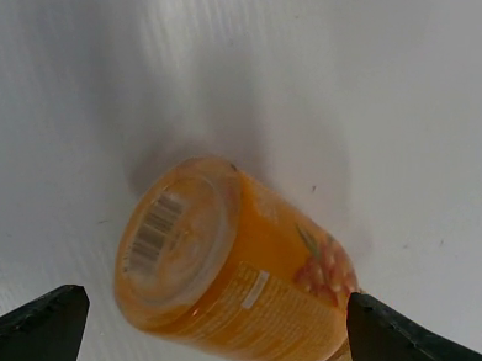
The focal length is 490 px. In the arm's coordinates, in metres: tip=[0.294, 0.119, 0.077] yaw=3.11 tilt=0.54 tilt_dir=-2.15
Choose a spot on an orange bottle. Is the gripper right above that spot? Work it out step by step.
Orange bottle: pixel (226, 272)
Going straight down, the gripper lands at: (213, 300)
Offset right in the image ≈ 0.002 m
Offset up in the image ≈ 0.012 m
Image right, in the arm's axes = (cos(yaw), sin(yaw)) = (cos(3.11), sin(3.11)) = (-1.000, 0.032)
Image up, in the arm's axes = (-sin(yaw), cos(yaw)) = (-0.032, -1.000)
Move = offset right × image right + offset up × image up = 0.002 × (-1.000, 0.032) + 0.012 × (-0.032, -1.000) = (-0.002, -0.012) m
New position = tip + move = (0.294, 0.119) + (-0.002, -0.012) = (0.292, 0.107) m
Length of the move = √((-0.002)² + (-0.012)²) = 0.012 m
Lined up (within 0.02 m)? 0.012 < 0.02, so yes
